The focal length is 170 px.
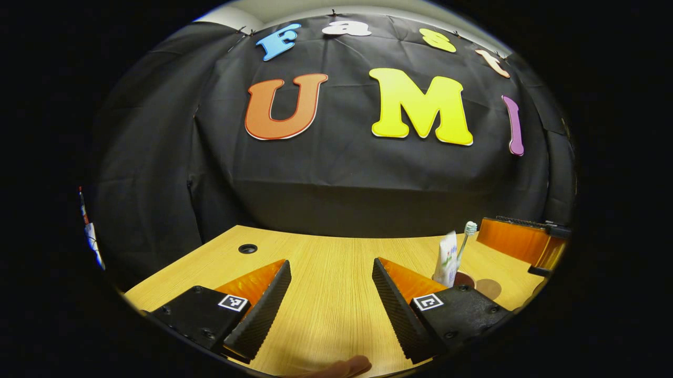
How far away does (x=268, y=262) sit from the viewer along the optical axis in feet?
1.081

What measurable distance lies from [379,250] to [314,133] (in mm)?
422

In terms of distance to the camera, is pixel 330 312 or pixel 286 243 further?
pixel 286 243

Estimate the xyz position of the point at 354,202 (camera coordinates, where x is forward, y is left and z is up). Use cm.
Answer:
(48.8, -5.6, -3.2)

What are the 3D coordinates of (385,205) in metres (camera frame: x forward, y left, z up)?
(0.480, -0.150, -0.043)

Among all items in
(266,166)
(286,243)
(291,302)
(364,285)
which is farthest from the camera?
(266,166)

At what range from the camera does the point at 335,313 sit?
7.86 inches

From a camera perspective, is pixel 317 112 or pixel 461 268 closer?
pixel 461 268

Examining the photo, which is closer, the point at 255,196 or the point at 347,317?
the point at 347,317

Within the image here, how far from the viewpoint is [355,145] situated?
1.538 ft

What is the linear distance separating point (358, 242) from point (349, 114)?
1.422 ft

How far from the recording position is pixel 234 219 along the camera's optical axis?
561mm

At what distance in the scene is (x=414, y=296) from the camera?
74 mm

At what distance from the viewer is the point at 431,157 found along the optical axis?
1.435 ft

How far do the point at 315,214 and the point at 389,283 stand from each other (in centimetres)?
42.5

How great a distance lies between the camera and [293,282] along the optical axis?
272 mm

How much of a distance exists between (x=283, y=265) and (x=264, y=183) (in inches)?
16.68

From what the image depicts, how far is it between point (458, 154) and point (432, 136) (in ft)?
0.354

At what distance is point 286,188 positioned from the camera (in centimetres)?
49.6

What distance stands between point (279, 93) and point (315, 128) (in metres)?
0.221

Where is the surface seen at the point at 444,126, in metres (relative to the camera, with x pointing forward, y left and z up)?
(0.410, -0.343, 0.235)

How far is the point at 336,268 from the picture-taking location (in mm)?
332

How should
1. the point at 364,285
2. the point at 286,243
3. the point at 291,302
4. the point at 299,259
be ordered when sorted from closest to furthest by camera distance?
the point at 291,302 < the point at 364,285 < the point at 299,259 < the point at 286,243
